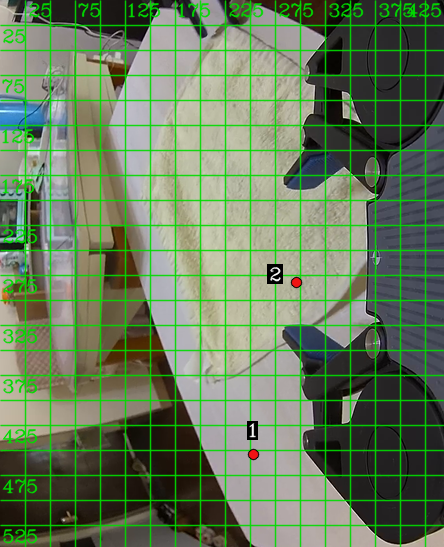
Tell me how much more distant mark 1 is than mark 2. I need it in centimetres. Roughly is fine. 5 cm
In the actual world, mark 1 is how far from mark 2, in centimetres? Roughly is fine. 19 cm
